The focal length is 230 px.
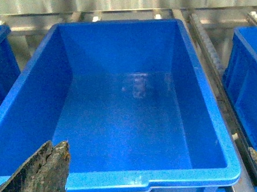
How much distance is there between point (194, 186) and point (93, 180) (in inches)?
4.82

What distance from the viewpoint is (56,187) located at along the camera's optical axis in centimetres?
9.0

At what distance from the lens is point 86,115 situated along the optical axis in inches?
24.28

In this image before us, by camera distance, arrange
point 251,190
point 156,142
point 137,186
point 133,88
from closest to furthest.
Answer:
point 137,186 < point 251,190 < point 156,142 < point 133,88

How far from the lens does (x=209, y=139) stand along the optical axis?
1.167 feet

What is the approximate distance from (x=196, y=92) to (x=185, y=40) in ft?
0.634

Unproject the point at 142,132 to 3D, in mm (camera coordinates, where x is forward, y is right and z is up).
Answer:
(554, 35, -89)

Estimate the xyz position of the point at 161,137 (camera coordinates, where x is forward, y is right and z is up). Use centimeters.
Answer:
(53.7, 7.8, -9.9)

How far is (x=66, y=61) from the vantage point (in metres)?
0.712

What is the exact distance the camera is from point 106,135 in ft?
1.825

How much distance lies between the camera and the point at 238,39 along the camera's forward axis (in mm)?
555

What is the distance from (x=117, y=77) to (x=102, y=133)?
247mm

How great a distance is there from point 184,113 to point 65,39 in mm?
415

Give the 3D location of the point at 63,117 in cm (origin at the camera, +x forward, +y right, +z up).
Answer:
(61.4, -16.9, -5.7)

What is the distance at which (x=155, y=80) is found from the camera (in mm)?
727

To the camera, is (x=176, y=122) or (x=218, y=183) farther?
(x=176, y=122)

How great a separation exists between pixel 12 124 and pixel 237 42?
53.6cm

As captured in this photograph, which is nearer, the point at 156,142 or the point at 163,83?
the point at 156,142

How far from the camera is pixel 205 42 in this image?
78.8 cm

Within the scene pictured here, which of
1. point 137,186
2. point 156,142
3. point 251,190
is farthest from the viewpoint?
point 156,142

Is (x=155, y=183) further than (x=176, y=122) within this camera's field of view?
No

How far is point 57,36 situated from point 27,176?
634 mm

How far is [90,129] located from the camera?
57.6 centimetres
